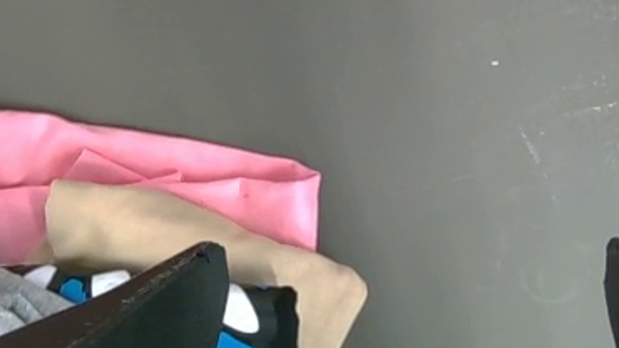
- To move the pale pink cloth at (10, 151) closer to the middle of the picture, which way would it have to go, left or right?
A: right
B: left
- A: right
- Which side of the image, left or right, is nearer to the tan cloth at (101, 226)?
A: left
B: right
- A: left
